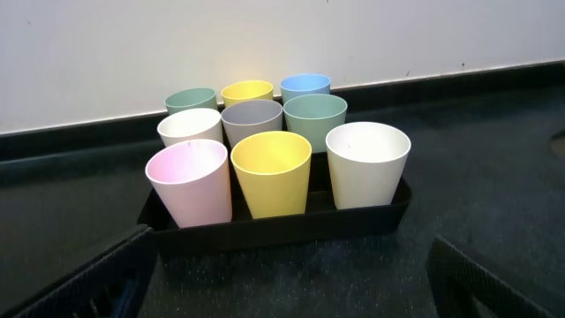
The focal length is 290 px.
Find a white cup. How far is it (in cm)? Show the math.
Location: (367, 146)
Edge pixels: (366, 122), (374, 205)
Apparent size = √((374 − 366)² + (205 − 122)²) = 83 px
Actual size ≈ 8.2 cm
Depth = focal length × actual size / apparent size = 290 × 8.2 / 83 = 28.7 cm
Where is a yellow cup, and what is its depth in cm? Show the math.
Location: (271, 155)
Edge pixels: (268, 131), (278, 215)
Apparent size = √((278 − 268)² + (215 − 131)²) = 85 px
Actual size ≈ 8.3 cm
Depth = focal length × actual size / apparent size = 290 × 8.3 / 85 = 28.3 cm
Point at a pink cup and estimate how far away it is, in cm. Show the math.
Location: (189, 169)
Edge pixels: (184, 141), (193, 226)
Apparent size = √((193 − 184)² + (226 − 141)²) = 85 px
Actual size ≈ 8.3 cm
Depth = focal length × actual size / apparent size = 290 × 8.3 / 85 = 28.3 cm
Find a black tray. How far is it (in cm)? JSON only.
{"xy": [327, 222], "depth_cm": 26.8}
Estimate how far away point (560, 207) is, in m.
0.289
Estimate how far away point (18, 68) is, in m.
0.416
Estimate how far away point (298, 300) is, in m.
0.230
